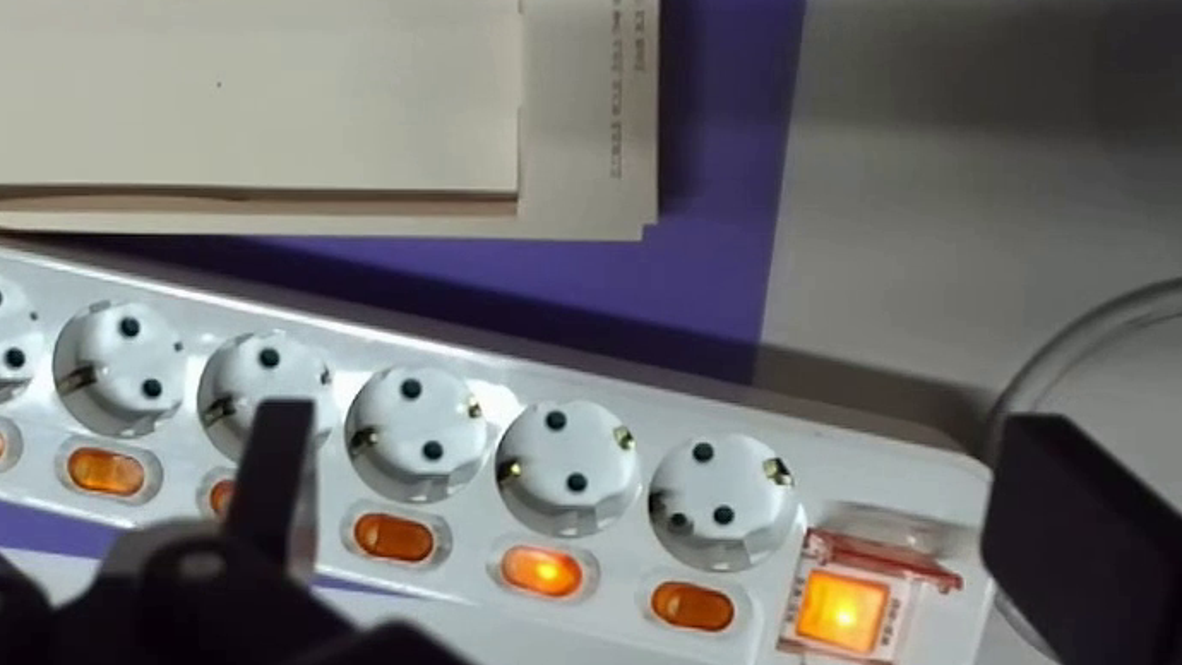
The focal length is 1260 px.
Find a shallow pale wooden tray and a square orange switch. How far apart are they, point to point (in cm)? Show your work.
Shallow pale wooden tray: pixel (567, 83), depth ≈ 33.4 cm
Square orange switch: pixel (840, 611), depth ≈ 33.9 cm
Difference across the image ≈ 16.0 cm
Depth difference = 33.9 − 33.4 = 0.5 cm
Distance = √(difference across the image² + depth difference²) = √(16.0² + 0.5²) = 16.0 cm
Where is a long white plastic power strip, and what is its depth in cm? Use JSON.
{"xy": [473, 509], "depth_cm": 34.4}
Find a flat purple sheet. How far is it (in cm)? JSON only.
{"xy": [727, 28], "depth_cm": 35.5}
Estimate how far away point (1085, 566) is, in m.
0.138
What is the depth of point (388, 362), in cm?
33.9
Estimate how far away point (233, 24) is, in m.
0.366
